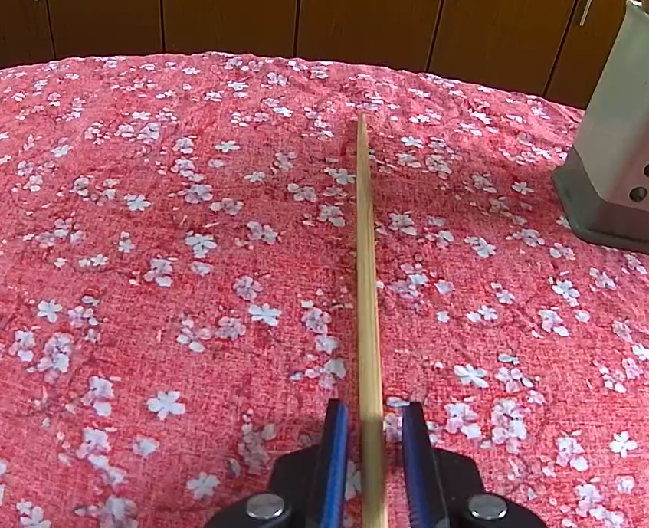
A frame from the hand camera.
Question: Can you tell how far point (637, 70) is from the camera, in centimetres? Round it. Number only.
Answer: 15

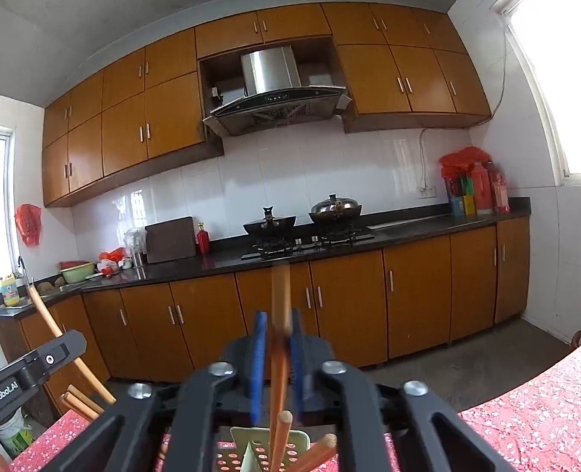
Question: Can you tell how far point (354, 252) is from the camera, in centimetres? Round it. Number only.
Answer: 128

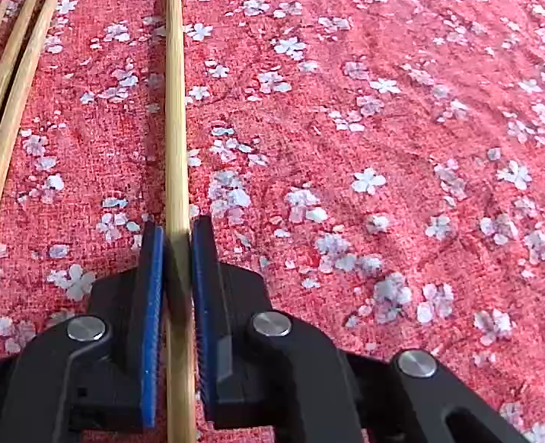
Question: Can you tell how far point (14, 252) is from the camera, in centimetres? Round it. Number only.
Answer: 13

